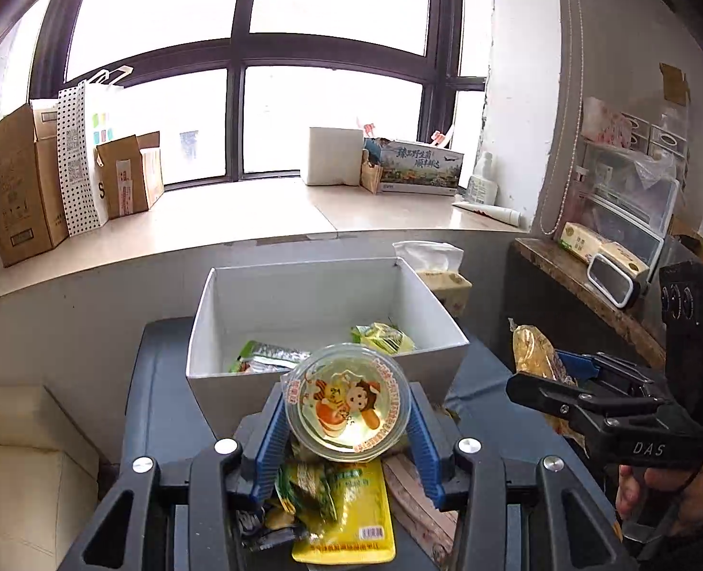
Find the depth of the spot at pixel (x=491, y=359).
442 millimetres
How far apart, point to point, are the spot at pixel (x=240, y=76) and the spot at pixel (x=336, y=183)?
490 millimetres
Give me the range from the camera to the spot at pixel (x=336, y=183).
836 millimetres
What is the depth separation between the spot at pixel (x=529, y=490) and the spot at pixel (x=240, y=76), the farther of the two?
653 millimetres
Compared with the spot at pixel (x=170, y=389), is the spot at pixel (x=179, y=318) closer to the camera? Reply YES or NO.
NO
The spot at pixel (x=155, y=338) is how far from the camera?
414 millimetres
